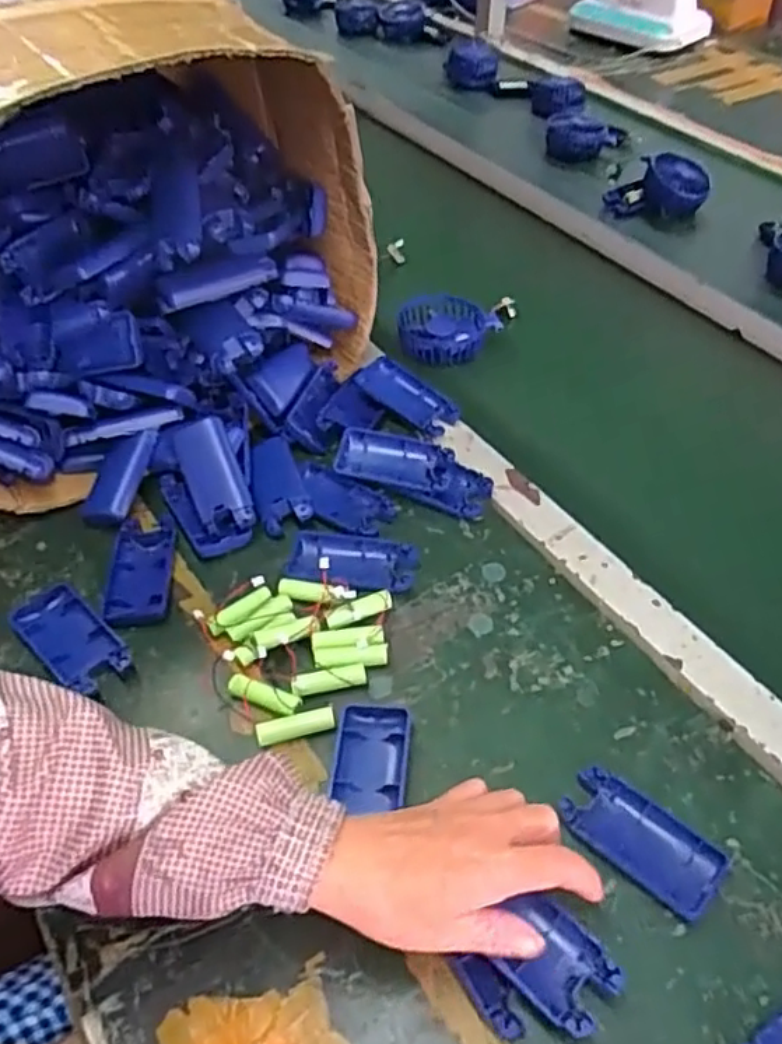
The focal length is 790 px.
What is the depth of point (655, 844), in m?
0.454
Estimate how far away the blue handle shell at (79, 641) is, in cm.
55.5
